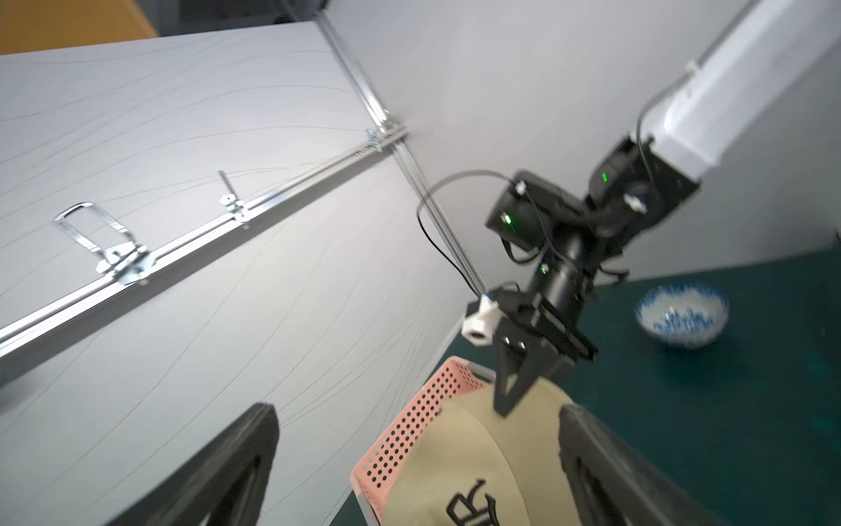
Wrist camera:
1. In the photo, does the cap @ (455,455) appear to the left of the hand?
no
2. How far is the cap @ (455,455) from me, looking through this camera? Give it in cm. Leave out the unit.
26.1
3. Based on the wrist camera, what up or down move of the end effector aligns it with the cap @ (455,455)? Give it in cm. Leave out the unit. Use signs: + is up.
-17.8
